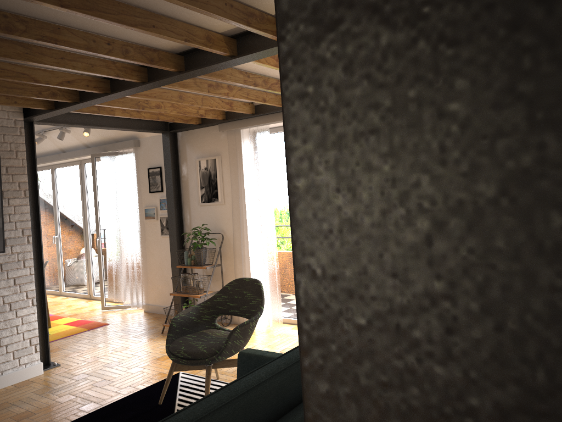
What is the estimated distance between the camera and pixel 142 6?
96.9 inches

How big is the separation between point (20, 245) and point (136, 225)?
2.33 m

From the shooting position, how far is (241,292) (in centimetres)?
393

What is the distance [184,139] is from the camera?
241 inches

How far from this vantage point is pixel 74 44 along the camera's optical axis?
8.77 feet

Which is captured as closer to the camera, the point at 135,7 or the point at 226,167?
the point at 135,7

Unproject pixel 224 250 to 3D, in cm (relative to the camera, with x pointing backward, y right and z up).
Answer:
(-580, -68, -72)

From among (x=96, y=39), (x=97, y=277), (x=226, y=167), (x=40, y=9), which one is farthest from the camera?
(x=97, y=277)

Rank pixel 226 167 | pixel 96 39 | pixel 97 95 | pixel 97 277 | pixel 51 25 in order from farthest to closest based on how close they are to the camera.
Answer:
pixel 97 277
pixel 226 167
pixel 97 95
pixel 96 39
pixel 51 25

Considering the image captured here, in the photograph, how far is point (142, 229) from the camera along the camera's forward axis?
6.62 metres

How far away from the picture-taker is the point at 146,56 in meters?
3.07

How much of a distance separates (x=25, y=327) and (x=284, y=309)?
2641mm

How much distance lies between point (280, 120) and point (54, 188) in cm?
510

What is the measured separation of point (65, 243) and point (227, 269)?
392cm

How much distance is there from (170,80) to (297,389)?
88.9 inches

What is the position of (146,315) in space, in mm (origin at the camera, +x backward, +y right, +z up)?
(-6494, -1799, -1665)

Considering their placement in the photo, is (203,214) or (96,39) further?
(203,214)

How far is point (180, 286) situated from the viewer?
6111 millimetres

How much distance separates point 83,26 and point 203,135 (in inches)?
128

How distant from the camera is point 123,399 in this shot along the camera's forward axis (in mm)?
3763

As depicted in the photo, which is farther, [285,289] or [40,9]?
[285,289]

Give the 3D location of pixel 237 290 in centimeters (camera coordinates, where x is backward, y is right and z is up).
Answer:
(-397, -36, -82)

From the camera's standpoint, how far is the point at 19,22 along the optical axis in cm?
243
